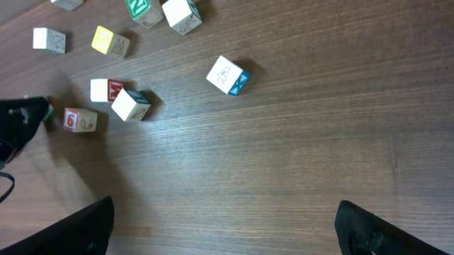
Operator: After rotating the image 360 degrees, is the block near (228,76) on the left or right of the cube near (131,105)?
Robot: right
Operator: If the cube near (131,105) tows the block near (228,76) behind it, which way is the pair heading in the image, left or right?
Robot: left
